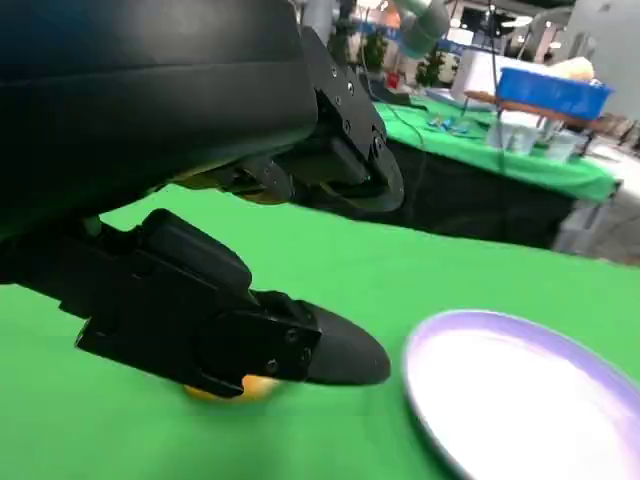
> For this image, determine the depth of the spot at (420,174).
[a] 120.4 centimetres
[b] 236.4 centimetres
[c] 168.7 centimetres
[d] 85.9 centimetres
d
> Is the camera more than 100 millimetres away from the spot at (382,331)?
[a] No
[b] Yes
b
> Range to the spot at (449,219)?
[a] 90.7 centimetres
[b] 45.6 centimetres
a
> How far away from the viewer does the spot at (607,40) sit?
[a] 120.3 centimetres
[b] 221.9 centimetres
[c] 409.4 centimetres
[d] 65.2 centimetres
a
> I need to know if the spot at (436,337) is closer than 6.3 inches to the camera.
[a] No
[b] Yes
a
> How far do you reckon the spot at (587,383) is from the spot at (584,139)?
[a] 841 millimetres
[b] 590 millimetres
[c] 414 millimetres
a
